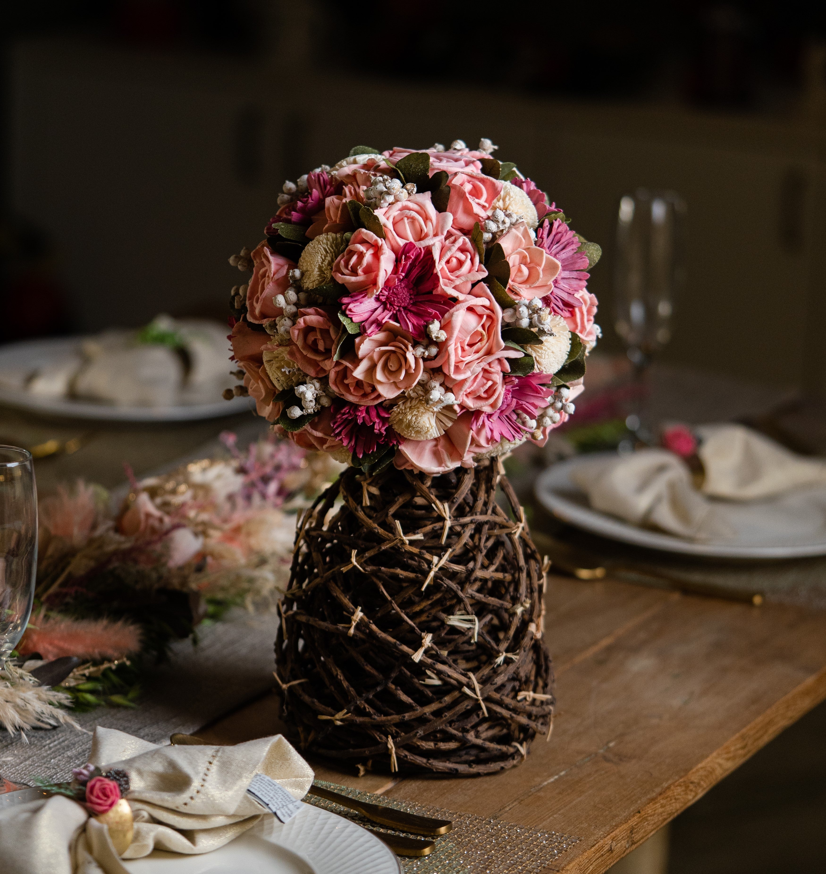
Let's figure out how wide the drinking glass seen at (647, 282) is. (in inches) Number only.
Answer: 2.6
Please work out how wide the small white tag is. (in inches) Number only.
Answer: 0.6
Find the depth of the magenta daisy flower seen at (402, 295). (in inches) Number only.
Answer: 42.3
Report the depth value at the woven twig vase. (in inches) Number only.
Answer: 45.0
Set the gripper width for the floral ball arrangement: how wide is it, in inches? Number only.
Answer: 8.5
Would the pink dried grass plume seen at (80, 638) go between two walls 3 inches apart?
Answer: Yes
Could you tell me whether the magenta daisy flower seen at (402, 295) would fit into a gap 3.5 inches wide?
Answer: Yes
